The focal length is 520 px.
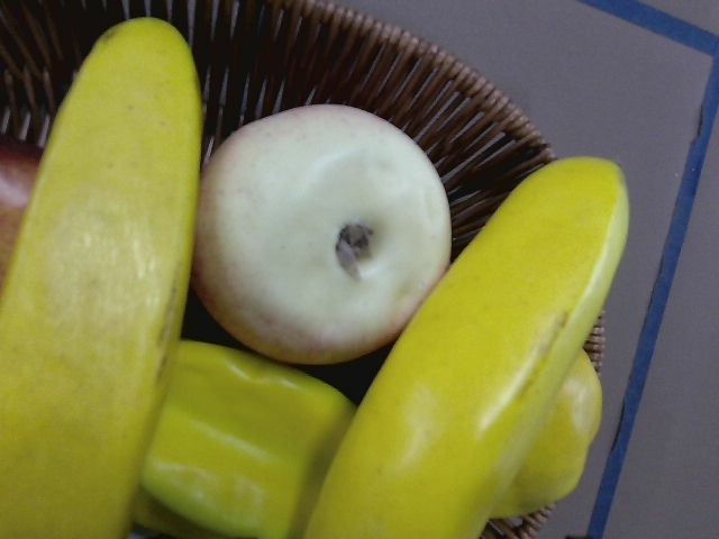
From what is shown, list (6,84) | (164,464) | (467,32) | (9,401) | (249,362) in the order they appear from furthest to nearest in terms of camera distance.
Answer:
(467,32) > (6,84) > (249,362) > (164,464) > (9,401)

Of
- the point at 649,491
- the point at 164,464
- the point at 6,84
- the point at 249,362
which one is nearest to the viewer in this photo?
the point at 164,464

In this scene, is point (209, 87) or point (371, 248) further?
point (209, 87)

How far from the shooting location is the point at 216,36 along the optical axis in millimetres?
165

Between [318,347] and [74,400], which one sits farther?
[318,347]

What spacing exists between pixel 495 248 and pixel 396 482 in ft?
0.209

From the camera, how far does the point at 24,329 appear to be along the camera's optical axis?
10.5cm

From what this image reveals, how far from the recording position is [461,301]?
13.2cm

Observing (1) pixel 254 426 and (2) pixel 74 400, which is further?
(1) pixel 254 426

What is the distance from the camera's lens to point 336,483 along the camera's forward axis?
12.5 cm

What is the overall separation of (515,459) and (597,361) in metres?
0.097

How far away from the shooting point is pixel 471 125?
0.185 meters

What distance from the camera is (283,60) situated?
17.2cm

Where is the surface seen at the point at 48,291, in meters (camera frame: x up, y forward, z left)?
(-0.005, 0.107, 0.065)

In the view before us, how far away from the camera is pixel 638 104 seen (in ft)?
0.790

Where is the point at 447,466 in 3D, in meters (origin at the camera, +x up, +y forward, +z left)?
(-0.044, 0.115, -0.019)

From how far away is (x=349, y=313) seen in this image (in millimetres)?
140

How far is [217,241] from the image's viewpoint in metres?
0.131

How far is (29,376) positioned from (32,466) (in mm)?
18

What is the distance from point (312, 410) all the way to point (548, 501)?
0.264 feet

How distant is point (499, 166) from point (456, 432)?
11.0 centimetres

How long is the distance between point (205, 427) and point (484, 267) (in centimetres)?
8.4

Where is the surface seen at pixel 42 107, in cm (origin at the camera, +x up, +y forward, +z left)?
(5.5, 17.6, 10.8)
